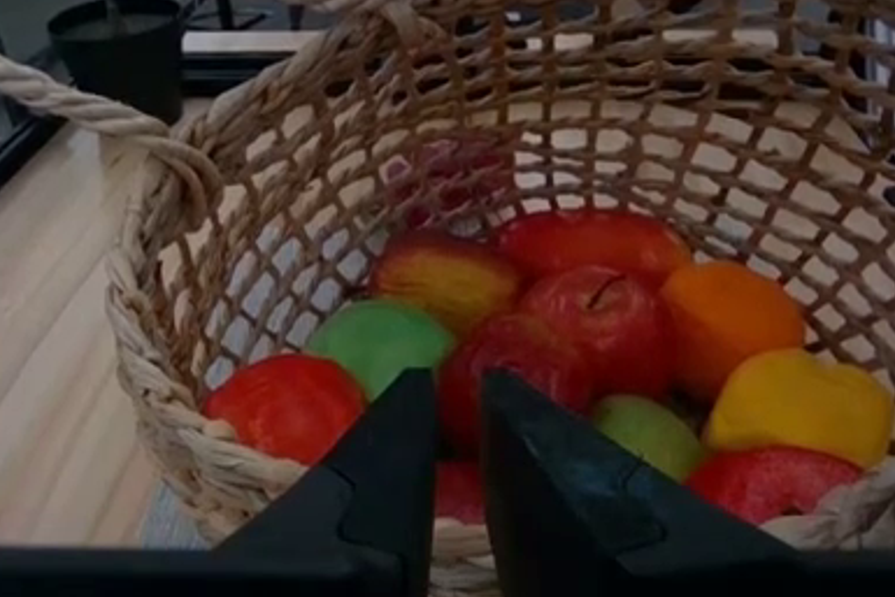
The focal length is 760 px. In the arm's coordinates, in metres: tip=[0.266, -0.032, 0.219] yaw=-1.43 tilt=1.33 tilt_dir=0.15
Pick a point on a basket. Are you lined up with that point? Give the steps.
Basket: at (824, 117)
Where the gripper would land if lowered vertically: below the picture
Error right in the picture ≈ 0.161 m
Error up in the picture ≈ 0.212 m
Picture right, in the arm's axes = (cos(yaw), sin(yaw)) = (cos(-1.43), sin(-1.43)) = (0.140, -0.990)
Picture up, in the arm's axes = (-sin(yaw), cos(yaw)) = (0.990, 0.140)
Move = error right × picture right + error up × picture up = 0.161 × (0.140, -0.990) + 0.212 × (0.990, 0.140) = (0.232, -0.130) m
Target = tip + move = (0.266, -0.032) + (0.232, -0.130) = (0.498, -0.162) m
Length of the move = √(0.232² + (-0.130)²) = 0.266 m
Lined up (within 0.02 m)? 0.266 ≥ 0.02, so no
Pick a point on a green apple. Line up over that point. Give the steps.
Green apple: at (380, 337)
Where the gripper would land if lowered vertically: below the picture
Error right in the picture ≈ -0.023 m
Error up in the picture ≈ 0.180 m
Picture right, in the arm's axes = (cos(yaw), sin(yaw)) = (cos(-1.43), sin(-1.43)) = (0.140, -0.990)
Picture up, in the arm's axes = (-sin(yaw), cos(yaw)) = (0.990, 0.140)
Move = error right × picture right + error up × picture up = -0.023 × (0.140, -0.990) + 0.180 × (0.990, 0.140) = (0.175, 0.048) m
Target = tip + move = (0.266, -0.032) + (0.175, 0.048) = (0.441, 0.016) m
Length of the move = √(0.175² + 0.048²) = 0.181 m
Lined up before moving (within 0.02 m)? 0.181 ≥ 0.02, so no
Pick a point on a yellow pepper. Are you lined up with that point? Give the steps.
Yellow pepper: at (798, 400)
Where the gripper would land if lowered vertically: below the picture
Error right in the picture ≈ 0.146 m
Error up in the picture ≈ 0.143 m
Picture right, in the arm's axes = (cos(yaw), sin(yaw)) = (cos(-1.43), sin(-1.43)) = (0.140, -0.990)
Picture up, in the arm's axes = (-sin(yaw), cos(yaw)) = (0.990, 0.140)
Move = error right × picture right + error up × picture up = 0.146 × (0.140, -0.990) + 0.143 × (0.990, 0.140) = (0.162, -0.125) m
Target = tip + move = (0.266, -0.032) + (0.162, -0.125) = (0.428, -0.157) m
Length of the move = √(0.162² + (-0.125)²) = 0.205 m
Lined up (within 0.02 m)? 0.205 ≥ 0.02, so no
